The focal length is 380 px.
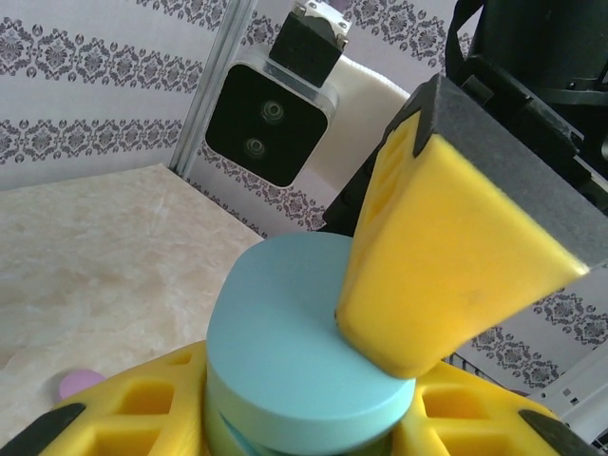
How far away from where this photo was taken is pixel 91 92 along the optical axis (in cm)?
60.0

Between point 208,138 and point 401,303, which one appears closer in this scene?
point 401,303

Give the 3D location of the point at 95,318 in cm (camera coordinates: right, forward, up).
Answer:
(-24.5, 44.9, -10.6)

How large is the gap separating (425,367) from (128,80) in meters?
0.722

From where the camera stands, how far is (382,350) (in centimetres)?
6.5

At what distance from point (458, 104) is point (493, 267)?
1.54 inches

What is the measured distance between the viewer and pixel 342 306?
6.7 centimetres

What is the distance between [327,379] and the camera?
0.064 metres

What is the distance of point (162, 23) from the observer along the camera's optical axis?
0.637 meters

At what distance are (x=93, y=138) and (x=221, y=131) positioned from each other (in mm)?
616

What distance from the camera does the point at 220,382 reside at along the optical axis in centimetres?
6.3

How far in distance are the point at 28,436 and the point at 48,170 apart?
26.60 inches

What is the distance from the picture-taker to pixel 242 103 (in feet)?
0.462

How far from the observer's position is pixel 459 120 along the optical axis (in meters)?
0.073

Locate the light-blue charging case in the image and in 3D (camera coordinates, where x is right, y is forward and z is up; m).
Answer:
[294,342], at (0.000, 0.069, -0.021)

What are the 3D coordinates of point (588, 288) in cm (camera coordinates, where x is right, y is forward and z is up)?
(51.5, 65.4, -10.1)

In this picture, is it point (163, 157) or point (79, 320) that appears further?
point (163, 157)

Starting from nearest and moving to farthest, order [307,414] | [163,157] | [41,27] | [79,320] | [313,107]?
[307,414] → [313,107] → [79,320] → [41,27] → [163,157]
